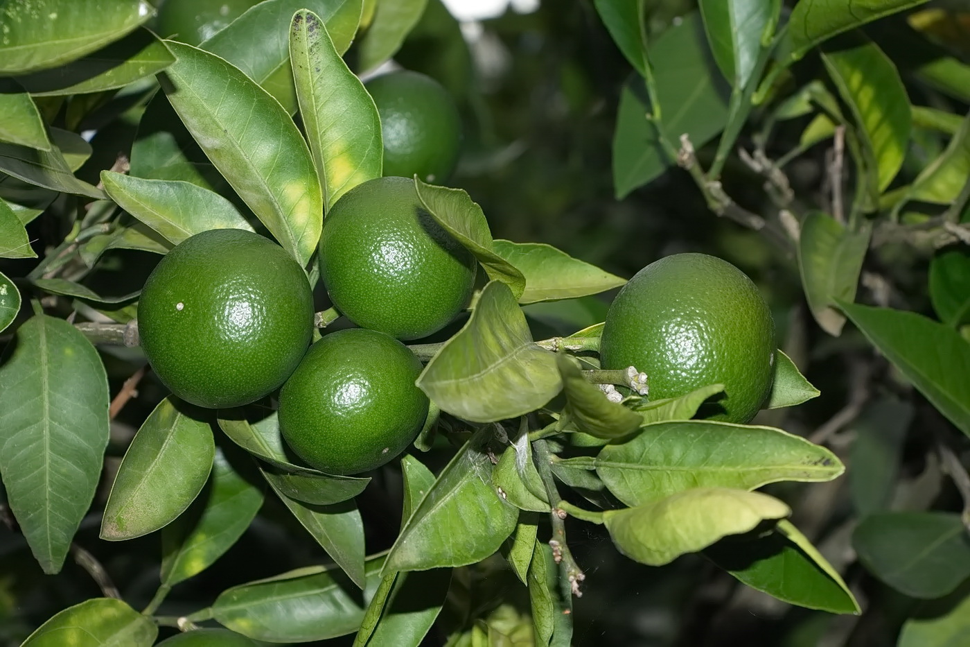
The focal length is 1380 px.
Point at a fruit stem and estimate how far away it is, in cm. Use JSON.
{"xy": [558, 520], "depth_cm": 46.0}
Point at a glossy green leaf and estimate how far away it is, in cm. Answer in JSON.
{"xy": [708, 460], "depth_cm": 44.0}
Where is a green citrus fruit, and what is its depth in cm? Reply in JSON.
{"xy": [225, 317], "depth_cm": 46.3}
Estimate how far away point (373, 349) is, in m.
0.470
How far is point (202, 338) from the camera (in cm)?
46.4
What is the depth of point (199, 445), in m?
0.510
